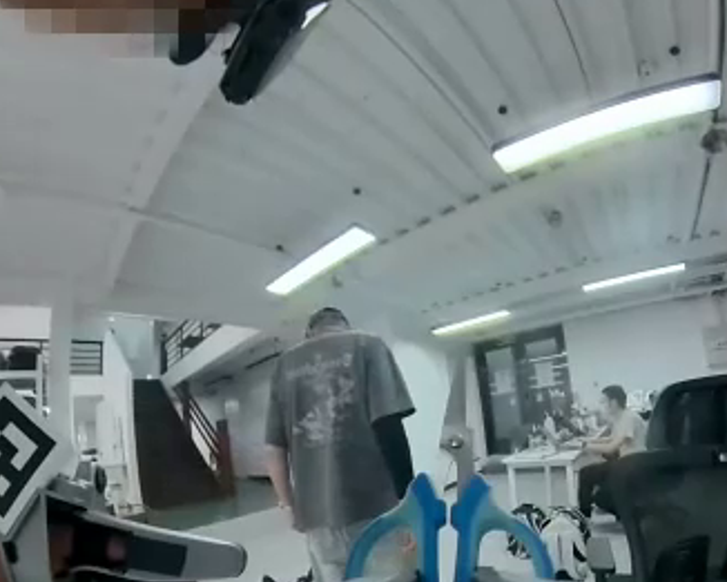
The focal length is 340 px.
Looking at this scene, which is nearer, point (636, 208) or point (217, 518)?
point (636, 208)

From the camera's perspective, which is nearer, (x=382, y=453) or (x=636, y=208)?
(x=382, y=453)

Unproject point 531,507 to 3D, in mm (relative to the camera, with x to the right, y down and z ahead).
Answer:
(1132, 1453, 1778)

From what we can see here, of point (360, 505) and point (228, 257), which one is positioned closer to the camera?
point (360, 505)

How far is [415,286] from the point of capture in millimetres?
4183

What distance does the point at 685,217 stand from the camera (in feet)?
8.21

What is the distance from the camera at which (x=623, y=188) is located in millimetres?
2343

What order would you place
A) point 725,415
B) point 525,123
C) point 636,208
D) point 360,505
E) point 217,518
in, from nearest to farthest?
point 725,415
point 360,505
point 525,123
point 636,208
point 217,518

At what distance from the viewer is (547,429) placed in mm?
2667

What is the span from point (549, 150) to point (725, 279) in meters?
4.00

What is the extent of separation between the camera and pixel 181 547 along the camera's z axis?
15.8 centimetres

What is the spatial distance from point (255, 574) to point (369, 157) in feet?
10.40

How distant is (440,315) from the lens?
4851 millimetres

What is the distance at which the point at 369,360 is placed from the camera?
1047 millimetres

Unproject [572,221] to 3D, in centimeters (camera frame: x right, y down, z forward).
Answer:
(188.1, -76.0, 287.4)

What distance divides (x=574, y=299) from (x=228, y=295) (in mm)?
4333

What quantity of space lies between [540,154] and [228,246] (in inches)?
96.58

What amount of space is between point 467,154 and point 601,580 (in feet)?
8.00

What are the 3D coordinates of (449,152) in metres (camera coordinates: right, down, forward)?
(0.526, -0.938, 2.253)

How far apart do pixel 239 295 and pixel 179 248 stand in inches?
39.26

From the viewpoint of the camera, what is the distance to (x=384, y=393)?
97.7 centimetres

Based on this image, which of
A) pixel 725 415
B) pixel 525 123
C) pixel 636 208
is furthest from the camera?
pixel 636 208

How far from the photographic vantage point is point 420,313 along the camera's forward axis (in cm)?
495.3
